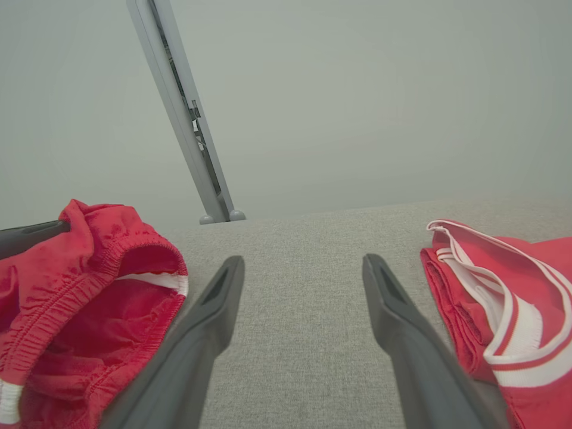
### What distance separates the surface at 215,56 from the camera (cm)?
57.0 centimeters.

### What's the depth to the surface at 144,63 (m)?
0.583 meters.

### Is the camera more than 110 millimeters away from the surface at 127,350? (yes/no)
Yes.

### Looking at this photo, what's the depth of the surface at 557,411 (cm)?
12.7 centimeters.

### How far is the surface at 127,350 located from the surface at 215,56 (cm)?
53.3 centimeters.

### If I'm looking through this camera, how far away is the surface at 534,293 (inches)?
7.4 inches.

